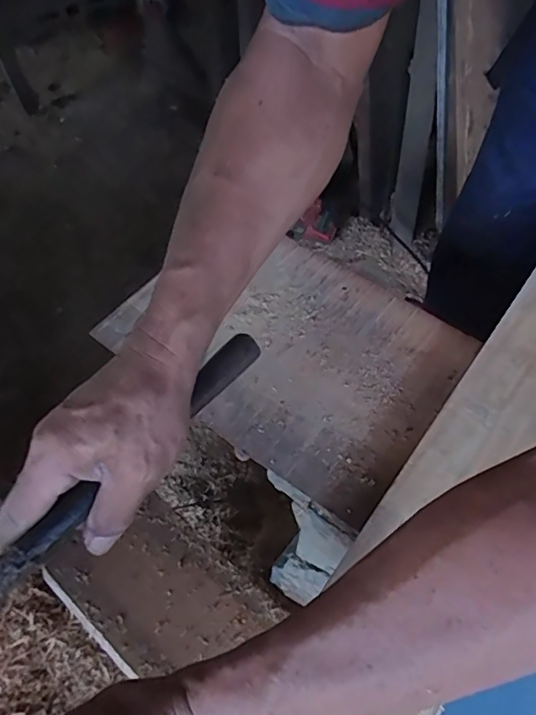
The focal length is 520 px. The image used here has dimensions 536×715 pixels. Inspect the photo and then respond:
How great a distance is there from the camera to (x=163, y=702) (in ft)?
0.82

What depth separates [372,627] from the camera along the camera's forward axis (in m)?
0.23

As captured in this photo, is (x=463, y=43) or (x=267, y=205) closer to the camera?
(x=267, y=205)

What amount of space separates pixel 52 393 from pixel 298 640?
90.5 centimetres

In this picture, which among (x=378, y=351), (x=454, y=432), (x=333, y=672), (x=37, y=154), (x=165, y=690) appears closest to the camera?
(x=333, y=672)

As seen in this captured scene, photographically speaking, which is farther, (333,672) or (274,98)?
(274,98)

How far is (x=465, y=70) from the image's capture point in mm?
864

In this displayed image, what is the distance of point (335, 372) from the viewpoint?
499 millimetres

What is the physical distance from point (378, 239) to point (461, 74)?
413 mm

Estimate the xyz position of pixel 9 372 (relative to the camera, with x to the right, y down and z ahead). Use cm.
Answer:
(-52.4, 3.1, 105.0)

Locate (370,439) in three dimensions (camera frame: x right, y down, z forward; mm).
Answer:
(91, 73, 459)

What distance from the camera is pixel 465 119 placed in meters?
0.92

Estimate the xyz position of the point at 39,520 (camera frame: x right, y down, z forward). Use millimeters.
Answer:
(-119, 85, 269)

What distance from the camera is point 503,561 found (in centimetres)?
21.1

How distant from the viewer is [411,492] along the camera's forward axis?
0.41 metres

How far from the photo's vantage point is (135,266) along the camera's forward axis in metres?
1.28

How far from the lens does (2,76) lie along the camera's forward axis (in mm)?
1949

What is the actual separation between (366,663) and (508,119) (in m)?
0.60

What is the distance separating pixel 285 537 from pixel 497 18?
88.7 cm

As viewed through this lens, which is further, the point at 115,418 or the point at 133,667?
the point at 133,667

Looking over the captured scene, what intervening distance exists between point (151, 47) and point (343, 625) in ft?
5.96

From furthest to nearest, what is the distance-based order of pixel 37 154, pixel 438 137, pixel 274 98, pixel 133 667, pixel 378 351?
1. pixel 37 154
2. pixel 438 137
3. pixel 133 667
4. pixel 378 351
5. pixel 274 98

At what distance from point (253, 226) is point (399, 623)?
0.23 m
